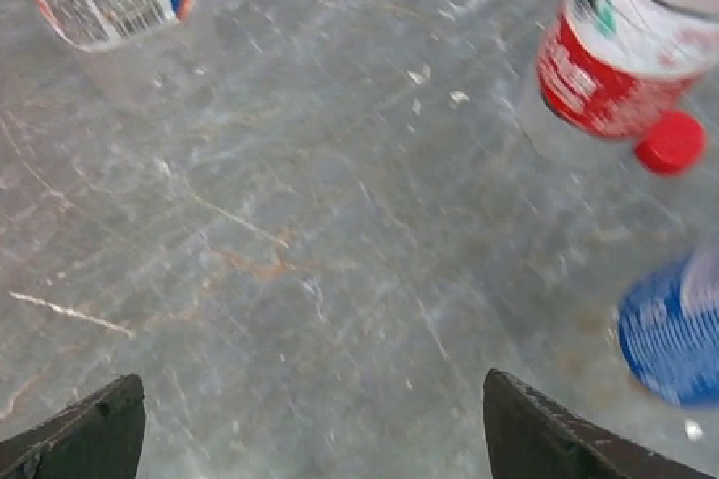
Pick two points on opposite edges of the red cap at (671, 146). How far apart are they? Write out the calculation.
Actual span ≈ 3.4 cm
Endpoints: (649, 169), (697, 121)
Apparent span = √((697 − 649)² + (169 − 121)²) = 68 px
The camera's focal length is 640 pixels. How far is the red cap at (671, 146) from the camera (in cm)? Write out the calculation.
Depth = focal length × actual span / apparent span = 640 × 3.4 / 68 = 32.0 cm
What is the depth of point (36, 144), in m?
0.340
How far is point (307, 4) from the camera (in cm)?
35.2
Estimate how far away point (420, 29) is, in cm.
34.7
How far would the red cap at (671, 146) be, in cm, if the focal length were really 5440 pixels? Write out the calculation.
Depth = focal length × actual span / apparent span = 5440 × 3.4 / 68 = 272.0 cm
